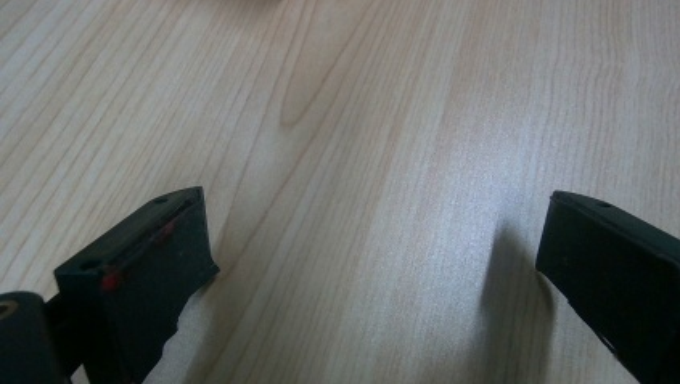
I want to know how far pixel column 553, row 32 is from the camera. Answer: 12.7 cm
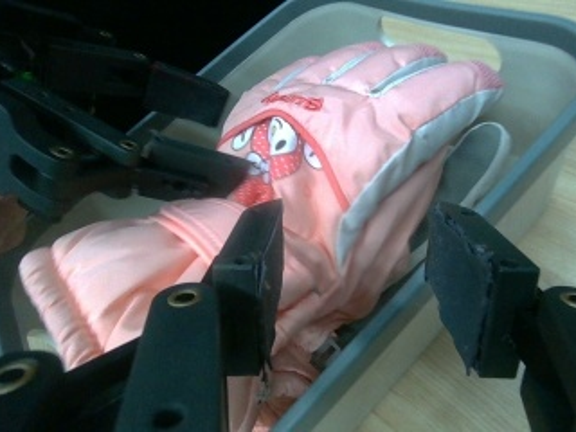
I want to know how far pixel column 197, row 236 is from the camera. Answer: 13.0 cm
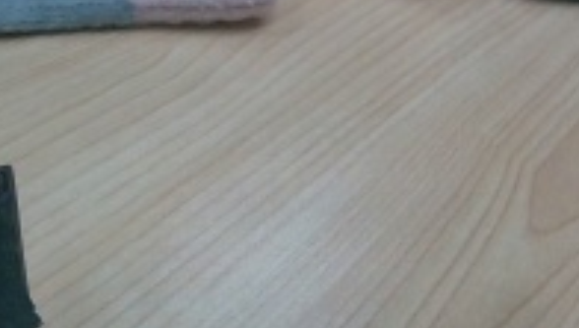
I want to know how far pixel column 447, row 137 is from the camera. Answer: 19.4 cm
